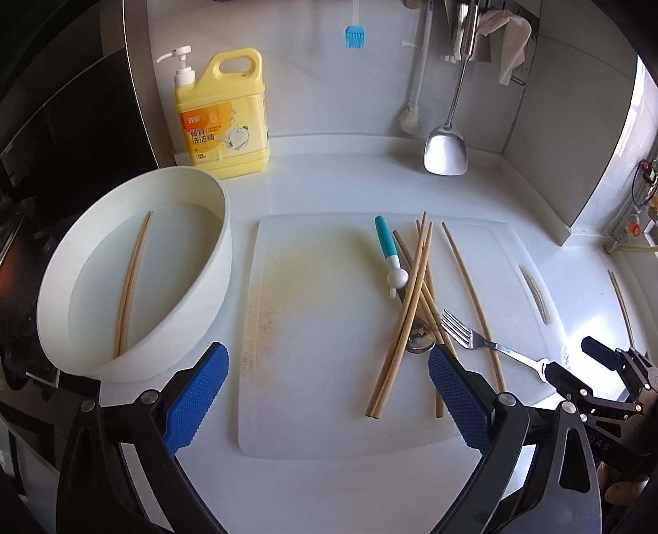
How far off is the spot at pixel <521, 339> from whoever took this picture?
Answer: ~21.9 centimetres
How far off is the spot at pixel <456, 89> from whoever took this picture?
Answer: ~30.4 centimetres
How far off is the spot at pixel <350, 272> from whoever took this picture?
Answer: ~26.4 centimetres
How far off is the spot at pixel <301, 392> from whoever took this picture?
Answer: ~19.1 centimetres
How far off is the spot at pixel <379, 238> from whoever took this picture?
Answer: ~27.0 centimetres
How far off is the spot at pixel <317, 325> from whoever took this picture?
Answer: ~22.8 centimetres
